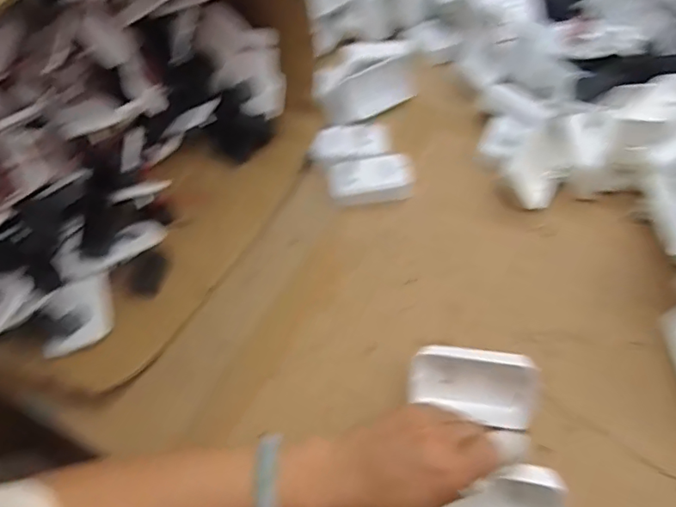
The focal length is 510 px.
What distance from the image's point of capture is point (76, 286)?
51.2 centimetres

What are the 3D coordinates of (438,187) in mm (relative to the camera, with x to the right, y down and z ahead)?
(116, -76, 588)

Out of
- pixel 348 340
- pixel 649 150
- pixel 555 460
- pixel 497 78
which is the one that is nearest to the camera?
pixel 555 460

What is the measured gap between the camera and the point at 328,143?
2.057ft

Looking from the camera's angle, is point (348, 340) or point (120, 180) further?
point (120, 180)

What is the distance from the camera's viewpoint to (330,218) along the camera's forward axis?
1.897ft

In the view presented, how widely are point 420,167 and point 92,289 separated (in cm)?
38.5

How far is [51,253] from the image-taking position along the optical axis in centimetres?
51.7

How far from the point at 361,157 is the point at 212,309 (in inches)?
9.66

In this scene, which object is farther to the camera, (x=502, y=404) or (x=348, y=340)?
(x=348, y=340)

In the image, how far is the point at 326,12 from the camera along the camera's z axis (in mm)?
755

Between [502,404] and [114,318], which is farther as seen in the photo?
[114,318]

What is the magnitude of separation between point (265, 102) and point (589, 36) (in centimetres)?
42.4

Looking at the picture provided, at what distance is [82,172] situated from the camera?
54.8 centimetres

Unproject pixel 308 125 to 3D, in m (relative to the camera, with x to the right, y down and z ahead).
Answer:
(-0.038, -0.163, 0.645)

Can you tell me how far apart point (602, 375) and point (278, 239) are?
0.345 metres

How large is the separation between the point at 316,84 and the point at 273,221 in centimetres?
19.4

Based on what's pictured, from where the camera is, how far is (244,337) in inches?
19.53

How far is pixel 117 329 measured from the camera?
500mm

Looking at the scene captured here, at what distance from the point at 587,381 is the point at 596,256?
141 millimetres

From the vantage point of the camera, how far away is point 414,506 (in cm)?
32.3

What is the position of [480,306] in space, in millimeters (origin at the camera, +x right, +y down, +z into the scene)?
(139, 52, 498)

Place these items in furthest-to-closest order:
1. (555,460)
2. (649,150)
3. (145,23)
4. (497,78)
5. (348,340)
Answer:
(497,78), (145,23), (649,150), (348,340), (555,460)
